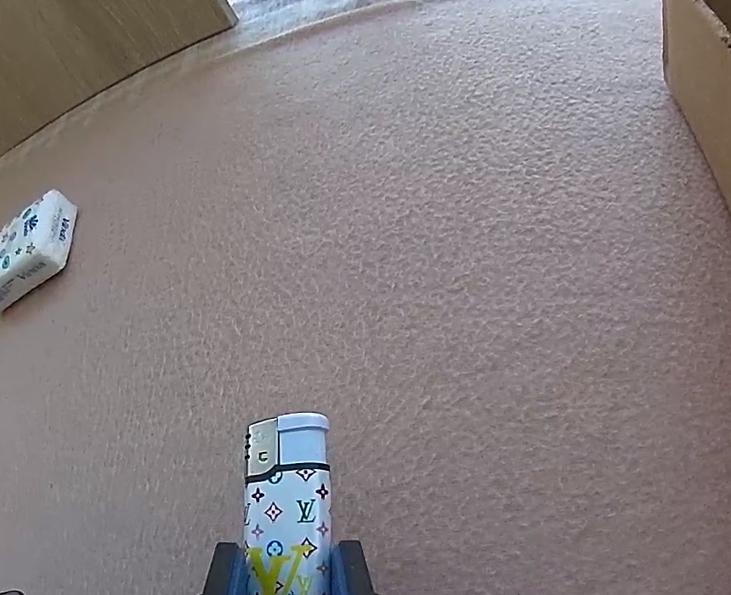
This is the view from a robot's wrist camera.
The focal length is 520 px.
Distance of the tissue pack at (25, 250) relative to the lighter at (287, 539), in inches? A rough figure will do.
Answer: 9 inches
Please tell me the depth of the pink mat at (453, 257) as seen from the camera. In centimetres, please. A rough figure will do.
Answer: 19 centimetres
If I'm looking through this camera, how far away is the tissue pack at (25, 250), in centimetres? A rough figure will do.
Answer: 25 centimetres
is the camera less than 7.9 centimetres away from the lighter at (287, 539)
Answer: no
